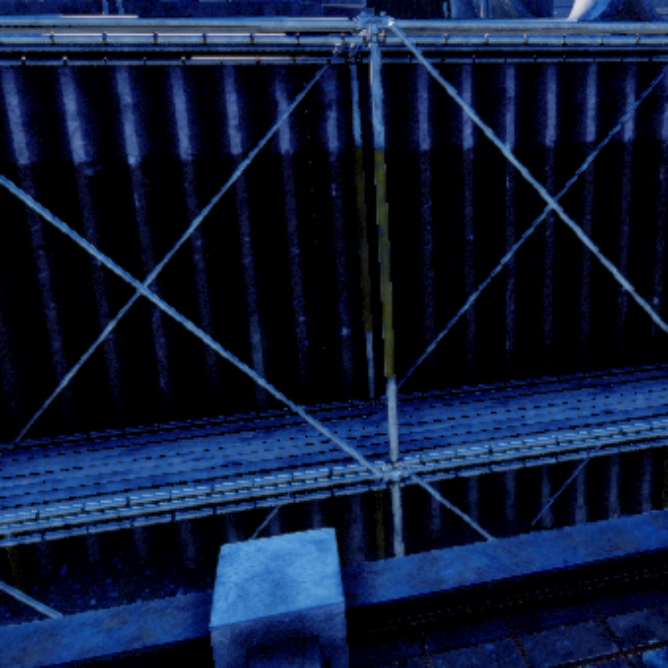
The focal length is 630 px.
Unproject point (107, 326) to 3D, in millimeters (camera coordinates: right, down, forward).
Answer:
(-2311, -119, 7128)

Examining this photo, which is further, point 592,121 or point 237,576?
point 592,121

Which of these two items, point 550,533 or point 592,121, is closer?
point 550,533

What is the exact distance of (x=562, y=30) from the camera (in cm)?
550

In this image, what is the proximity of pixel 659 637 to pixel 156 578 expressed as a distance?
565 cm

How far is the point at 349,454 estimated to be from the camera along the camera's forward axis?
20.9 ft

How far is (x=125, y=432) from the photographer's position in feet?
24.1

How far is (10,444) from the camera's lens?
7295mm

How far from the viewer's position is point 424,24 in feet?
16.1

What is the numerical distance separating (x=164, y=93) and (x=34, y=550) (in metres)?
5.26

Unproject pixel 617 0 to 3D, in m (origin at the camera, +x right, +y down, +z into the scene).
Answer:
(3.45, -4.05, 6.95)

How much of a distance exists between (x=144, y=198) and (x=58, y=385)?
2.21 m

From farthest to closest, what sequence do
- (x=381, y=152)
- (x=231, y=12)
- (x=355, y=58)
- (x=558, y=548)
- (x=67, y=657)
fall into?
1. (x=231, y=12)
2. (x=355, y=58)
3. (x=381, y=152)
4. (x=558, y=548)
5. (x=67, y=657)

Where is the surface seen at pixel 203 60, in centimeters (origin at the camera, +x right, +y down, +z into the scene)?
(-123, -270, 627)

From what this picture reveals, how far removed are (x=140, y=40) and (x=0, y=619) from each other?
617 cm

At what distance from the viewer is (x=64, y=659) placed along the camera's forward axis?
3.21 m

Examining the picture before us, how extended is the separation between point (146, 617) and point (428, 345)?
4743 millimetres

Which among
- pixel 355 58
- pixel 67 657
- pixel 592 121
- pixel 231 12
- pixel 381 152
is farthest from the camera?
pixel 231 12

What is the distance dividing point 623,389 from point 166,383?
5276 mm

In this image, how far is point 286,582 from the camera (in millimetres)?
3274

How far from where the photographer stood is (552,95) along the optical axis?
6.71 metres

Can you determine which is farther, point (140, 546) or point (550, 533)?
point (140, 546)

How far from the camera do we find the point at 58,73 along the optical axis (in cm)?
638
